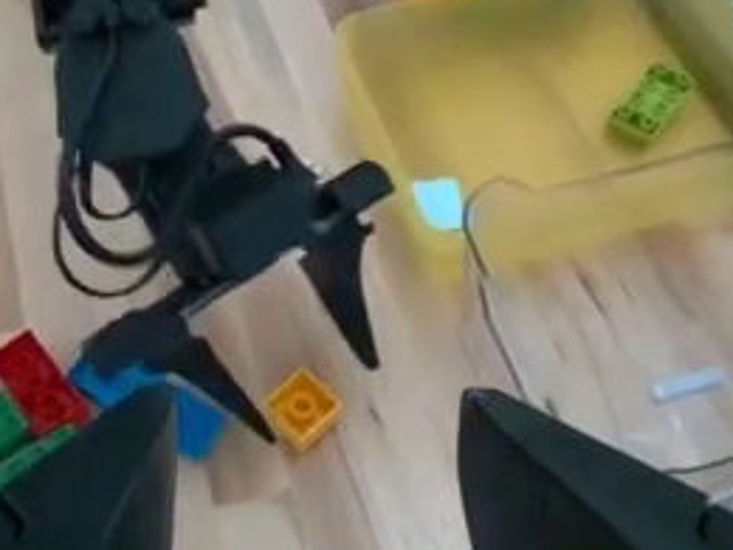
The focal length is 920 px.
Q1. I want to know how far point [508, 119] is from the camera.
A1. 65.9 centimetres

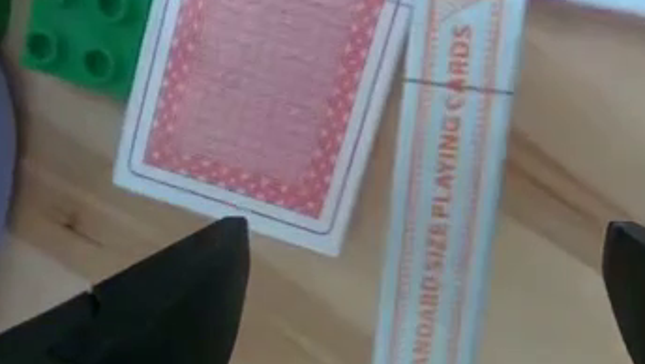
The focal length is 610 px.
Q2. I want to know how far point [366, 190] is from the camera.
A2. 17.8 centimetres

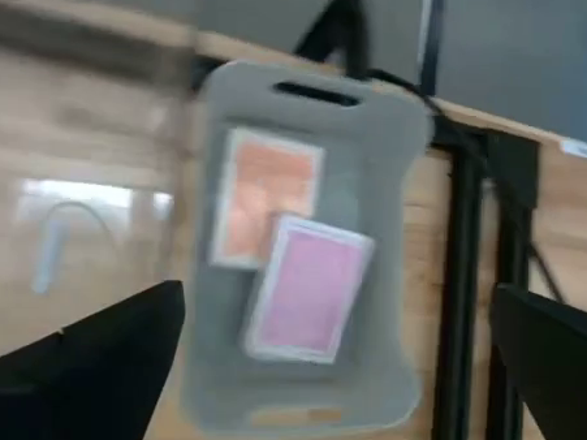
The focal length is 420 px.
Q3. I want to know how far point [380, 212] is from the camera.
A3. 29.5 centimetres

